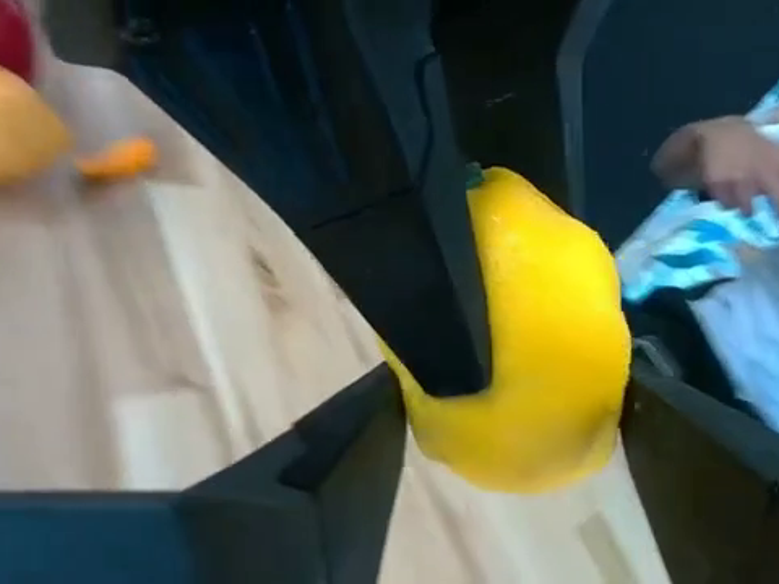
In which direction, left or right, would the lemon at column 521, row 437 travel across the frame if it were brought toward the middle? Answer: Left
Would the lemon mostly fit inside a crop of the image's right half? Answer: Yes
